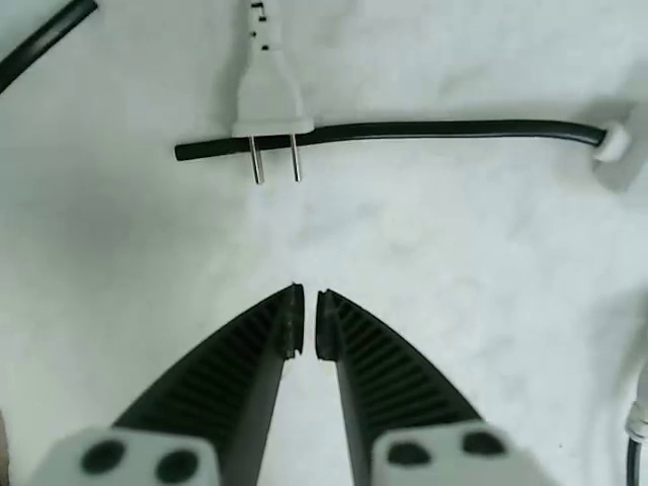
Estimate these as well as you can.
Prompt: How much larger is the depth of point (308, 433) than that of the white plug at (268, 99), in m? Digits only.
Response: 0.057

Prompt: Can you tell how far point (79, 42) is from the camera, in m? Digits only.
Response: 0.137

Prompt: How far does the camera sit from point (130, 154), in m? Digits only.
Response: 0.150

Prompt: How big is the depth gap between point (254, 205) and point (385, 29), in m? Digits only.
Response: 0.022

